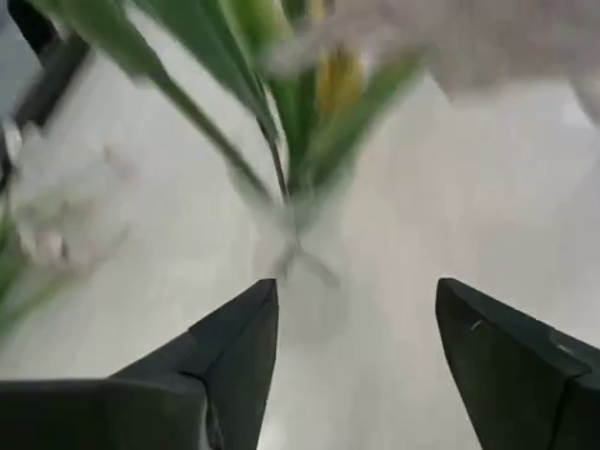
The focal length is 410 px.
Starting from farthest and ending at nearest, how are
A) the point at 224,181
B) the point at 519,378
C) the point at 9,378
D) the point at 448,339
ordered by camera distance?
the point at 224,181, the point at 9,378, the point at 448,339, the point at 519,378

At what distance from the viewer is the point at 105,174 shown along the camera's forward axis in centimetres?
32.3

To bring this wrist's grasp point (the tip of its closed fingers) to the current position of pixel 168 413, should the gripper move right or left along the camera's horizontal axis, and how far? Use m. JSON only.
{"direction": "left", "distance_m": 0.031}

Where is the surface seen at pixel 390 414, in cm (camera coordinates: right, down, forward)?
(5.1, 10.5, 22.1)

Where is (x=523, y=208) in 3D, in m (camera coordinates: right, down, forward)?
(0.163, -0.012, 0.287)

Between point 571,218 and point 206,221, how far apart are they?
0.26 m

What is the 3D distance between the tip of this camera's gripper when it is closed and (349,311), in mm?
150

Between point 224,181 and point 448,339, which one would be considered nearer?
point 448,339

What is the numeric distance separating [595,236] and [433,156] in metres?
0.13

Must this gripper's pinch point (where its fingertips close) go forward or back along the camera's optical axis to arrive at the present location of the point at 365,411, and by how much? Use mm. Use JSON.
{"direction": "forward", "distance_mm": 114}

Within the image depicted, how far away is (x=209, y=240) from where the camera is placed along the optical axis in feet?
0.94

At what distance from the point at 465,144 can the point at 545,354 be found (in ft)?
0.95

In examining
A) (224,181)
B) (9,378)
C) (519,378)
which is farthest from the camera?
(224,181)

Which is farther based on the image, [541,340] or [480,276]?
[480,276]

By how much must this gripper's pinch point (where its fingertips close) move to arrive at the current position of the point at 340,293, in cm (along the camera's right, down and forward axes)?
(1.1, 2.4, 15.2)

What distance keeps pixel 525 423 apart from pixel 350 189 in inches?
9.69

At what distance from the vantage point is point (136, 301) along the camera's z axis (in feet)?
0.87

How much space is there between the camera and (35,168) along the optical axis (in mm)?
331

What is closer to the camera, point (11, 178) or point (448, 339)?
point (448, 339)

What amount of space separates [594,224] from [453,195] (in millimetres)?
101

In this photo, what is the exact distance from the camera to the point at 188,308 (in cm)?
26.1

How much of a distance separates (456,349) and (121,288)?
0.776 feet

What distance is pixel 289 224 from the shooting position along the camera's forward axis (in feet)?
0.95

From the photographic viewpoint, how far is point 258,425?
0.289 feet

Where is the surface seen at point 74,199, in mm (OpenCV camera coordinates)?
(-169, -19, 312)

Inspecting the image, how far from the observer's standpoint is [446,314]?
0.10 meters

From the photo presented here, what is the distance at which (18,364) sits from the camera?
0.25 meters
